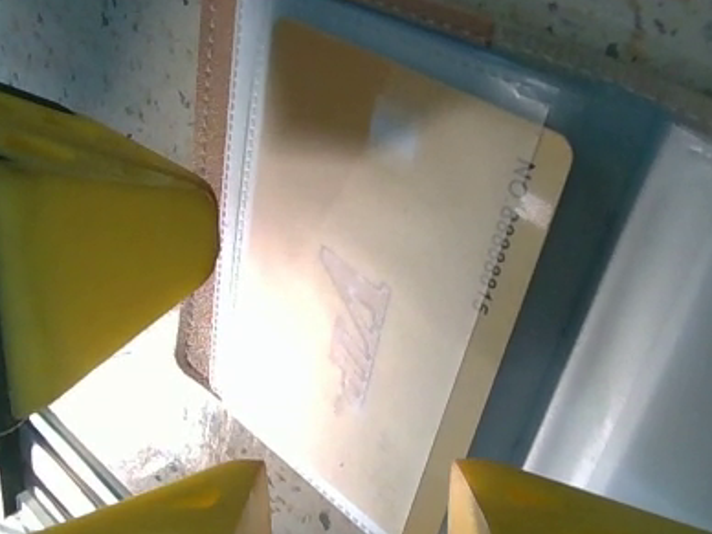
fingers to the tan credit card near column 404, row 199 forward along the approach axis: 1.3 inches
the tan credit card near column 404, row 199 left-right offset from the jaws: right by 0.3 inches
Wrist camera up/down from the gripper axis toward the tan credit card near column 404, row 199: up
